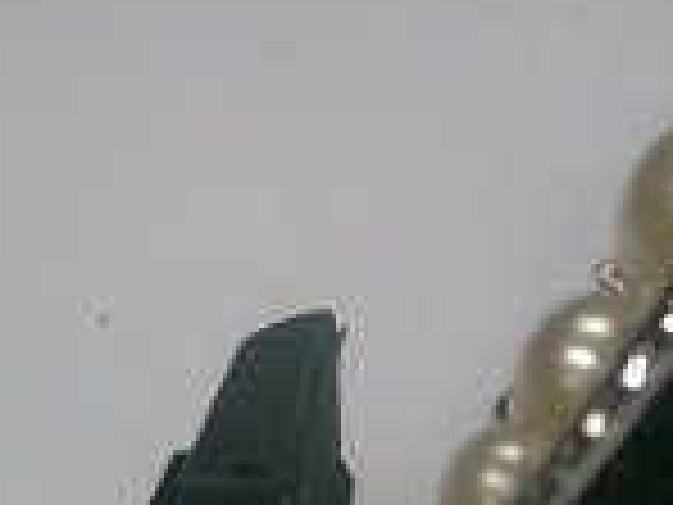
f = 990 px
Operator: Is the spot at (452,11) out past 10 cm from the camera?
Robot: yep
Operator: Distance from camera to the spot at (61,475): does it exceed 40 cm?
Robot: nope
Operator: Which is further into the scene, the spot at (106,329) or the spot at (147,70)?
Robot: the spot at (147,70)
